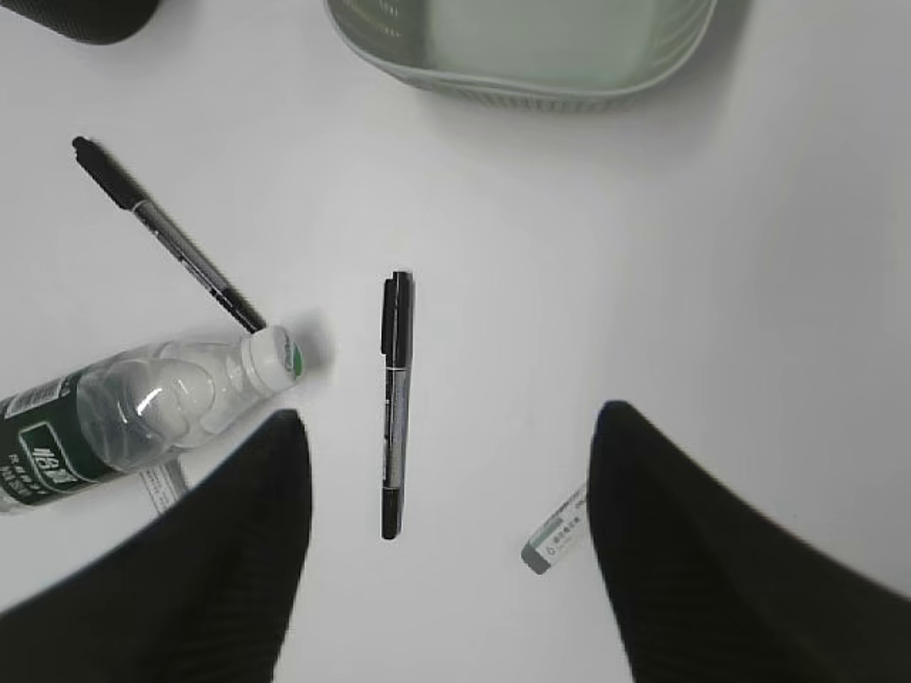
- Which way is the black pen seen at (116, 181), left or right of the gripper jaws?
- left
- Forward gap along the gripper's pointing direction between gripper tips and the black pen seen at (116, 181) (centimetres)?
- 26.8 cm
